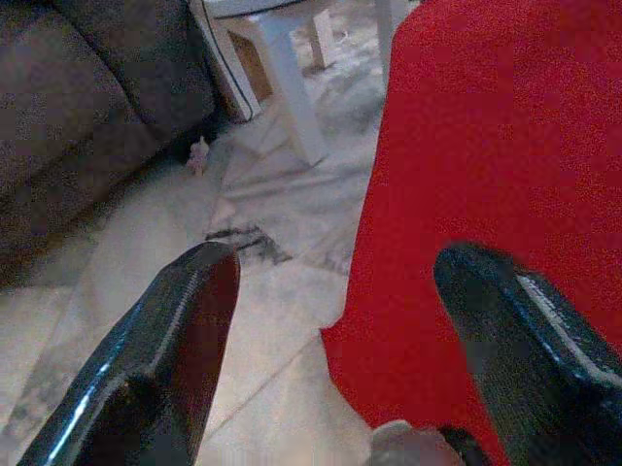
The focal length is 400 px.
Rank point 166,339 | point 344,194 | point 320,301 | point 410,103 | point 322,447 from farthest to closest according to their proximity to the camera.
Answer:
point 344,194 > point 320,301 > point 322,447 > point 410,103 > point 166,339

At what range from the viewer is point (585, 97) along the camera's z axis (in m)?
0.256

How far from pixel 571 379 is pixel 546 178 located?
0.269m

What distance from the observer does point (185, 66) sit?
0.858 meters

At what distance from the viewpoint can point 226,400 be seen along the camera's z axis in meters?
0.625

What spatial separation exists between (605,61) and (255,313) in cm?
60.1

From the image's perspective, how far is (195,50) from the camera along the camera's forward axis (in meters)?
0.856

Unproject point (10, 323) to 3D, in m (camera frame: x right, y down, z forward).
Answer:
(-0.652, 0.195, 0.836)

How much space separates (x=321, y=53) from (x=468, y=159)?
2.766ft

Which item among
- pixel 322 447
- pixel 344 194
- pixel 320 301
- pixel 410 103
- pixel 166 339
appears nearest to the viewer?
pixel 166 339

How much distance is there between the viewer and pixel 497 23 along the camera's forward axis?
0.290 metres

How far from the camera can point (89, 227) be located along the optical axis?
938 mm

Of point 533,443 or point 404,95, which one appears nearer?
point 533,443

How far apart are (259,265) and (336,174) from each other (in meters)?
0.260

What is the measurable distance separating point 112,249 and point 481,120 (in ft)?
2.718

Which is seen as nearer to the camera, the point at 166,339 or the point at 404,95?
the point at 166,339

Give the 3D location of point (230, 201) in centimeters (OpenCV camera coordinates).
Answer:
(-18.5, -7.1, 87.8)

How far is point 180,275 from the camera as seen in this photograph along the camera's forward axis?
0.076m

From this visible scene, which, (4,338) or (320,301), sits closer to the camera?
(320,301)

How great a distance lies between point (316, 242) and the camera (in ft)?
2.506

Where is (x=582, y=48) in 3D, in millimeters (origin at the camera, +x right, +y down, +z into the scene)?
(175, -121, 251)

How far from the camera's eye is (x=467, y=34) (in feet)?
1.019
